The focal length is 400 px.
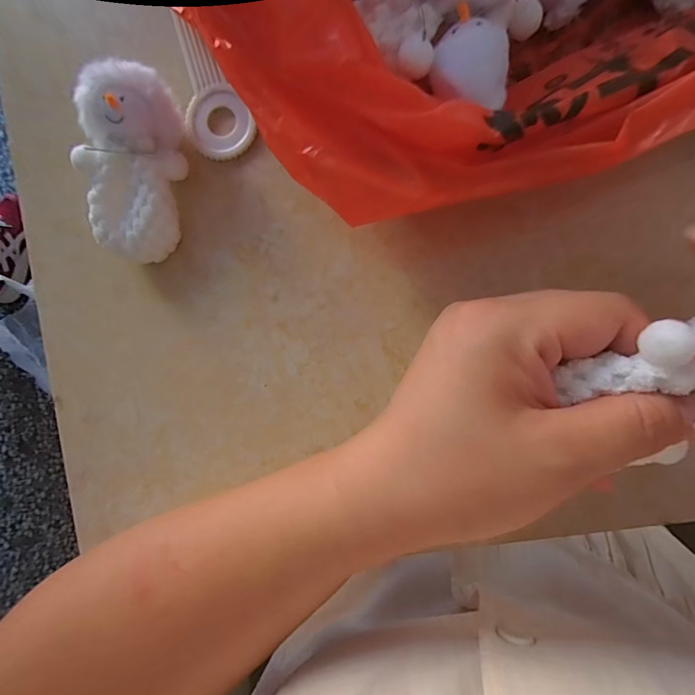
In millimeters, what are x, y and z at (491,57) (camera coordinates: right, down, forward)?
(52, -105, 145)

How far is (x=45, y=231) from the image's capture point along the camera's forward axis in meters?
0.217

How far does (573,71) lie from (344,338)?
14.1 centimetres

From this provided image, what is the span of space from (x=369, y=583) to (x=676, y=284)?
23.3cm

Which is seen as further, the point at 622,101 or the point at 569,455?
the point at 622,101

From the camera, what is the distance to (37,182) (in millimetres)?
216

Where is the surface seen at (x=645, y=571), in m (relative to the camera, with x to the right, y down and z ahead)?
(0.186, 0.139, 0.248)

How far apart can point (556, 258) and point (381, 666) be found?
18.2cm

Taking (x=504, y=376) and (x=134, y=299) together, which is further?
(x=134, y=299)

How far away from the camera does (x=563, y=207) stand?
0.599 ft

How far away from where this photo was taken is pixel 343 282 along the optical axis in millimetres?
196

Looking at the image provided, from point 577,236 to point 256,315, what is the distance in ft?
0.513

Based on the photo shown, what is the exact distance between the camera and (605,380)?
0.388ft

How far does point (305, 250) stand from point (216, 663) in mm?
174

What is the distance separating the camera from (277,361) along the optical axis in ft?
0.657

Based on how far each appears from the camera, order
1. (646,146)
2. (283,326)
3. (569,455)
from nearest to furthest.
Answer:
(569,455) < (646,146) < (283,326)

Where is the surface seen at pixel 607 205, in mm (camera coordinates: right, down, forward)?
(118, -64, 180)

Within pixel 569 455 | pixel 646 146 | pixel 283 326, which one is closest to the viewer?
pixel 569 455

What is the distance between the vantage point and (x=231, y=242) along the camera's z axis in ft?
0.664

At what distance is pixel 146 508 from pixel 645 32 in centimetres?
30.7

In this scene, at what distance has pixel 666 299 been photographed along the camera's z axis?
179 millimetres

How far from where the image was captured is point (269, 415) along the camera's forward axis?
20.1cm

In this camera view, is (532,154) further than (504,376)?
Yes
